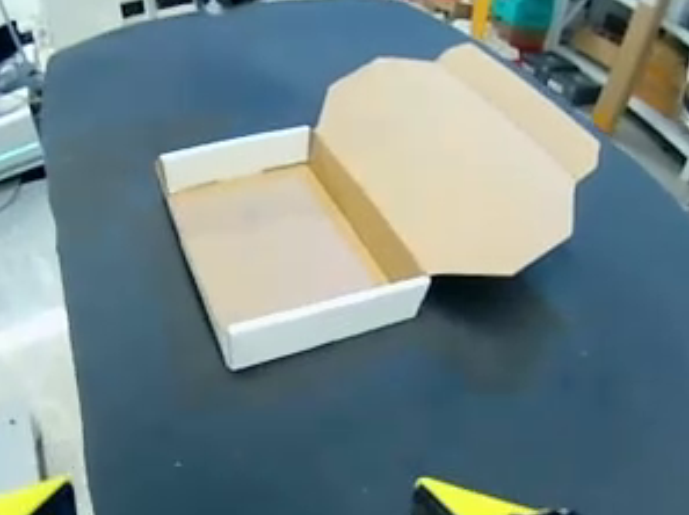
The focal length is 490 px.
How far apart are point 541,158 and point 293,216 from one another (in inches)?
8.38

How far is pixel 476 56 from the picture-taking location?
0.423 m

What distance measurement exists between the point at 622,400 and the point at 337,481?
0.236 metres

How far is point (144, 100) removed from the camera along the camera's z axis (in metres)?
0.544

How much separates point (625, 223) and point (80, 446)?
3.623 feet

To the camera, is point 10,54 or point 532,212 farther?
point 10,54

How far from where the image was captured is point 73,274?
0.348 m

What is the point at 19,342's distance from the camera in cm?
107.3

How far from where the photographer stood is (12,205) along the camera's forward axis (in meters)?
1.450

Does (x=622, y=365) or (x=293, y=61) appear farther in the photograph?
(x=293, y=61)

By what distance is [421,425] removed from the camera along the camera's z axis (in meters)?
0.297

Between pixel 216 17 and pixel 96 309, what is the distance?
0.636 metres

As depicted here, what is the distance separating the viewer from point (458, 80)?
1.391 ft

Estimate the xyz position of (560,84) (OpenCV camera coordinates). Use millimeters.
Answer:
(1237, -958, 2410)

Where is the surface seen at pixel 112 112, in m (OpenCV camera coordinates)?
(-0.271, -0.182, 0.522)

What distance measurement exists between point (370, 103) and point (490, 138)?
0.385 ft

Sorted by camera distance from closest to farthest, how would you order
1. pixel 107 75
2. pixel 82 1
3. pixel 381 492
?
1. pixel 381 492
2. pixel 107 75
3. pixel 82 1

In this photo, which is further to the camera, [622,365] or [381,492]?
[622,365]

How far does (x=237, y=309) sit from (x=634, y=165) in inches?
22.30

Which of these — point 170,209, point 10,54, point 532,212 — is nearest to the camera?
point 532,212

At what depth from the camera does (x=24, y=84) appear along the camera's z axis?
1.488 metres

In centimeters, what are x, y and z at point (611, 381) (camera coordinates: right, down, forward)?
(21.8, 9.0, 33.8)

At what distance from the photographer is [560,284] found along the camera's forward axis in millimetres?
402
